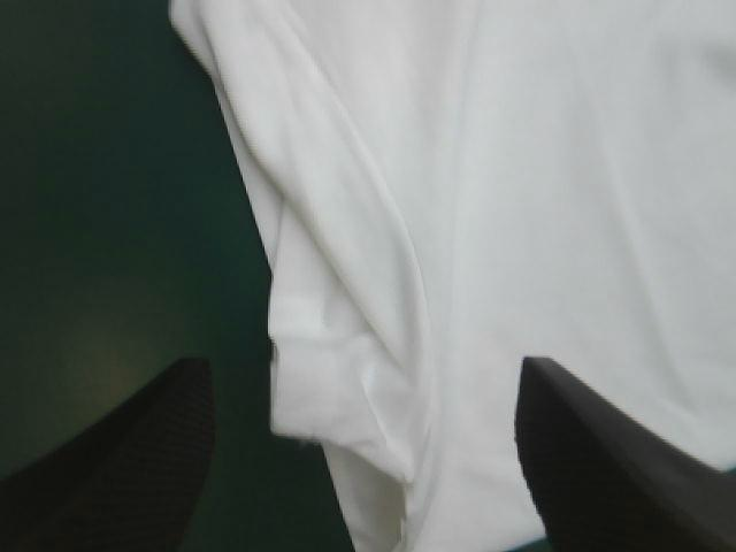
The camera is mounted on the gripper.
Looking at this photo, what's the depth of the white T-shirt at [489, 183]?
Approx. 25.5cm.

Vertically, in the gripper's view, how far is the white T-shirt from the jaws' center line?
0.9cm up.

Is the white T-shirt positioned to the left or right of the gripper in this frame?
Right.

